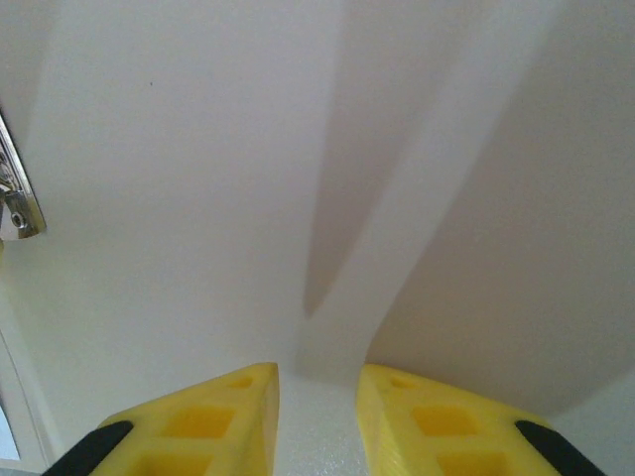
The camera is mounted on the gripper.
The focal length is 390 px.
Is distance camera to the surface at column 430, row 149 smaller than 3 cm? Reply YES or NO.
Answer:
NO
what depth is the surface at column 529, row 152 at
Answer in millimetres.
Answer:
Maybe 65 mm.
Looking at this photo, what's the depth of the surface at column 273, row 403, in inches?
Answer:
Roughly 3.3 in from the viewpoint.
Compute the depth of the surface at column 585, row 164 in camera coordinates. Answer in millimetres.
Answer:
It's about 62 mm away.
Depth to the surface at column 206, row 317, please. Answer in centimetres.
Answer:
Approximately 10.6 cm.
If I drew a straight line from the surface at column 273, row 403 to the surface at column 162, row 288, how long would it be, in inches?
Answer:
Looks like 1.9 in.
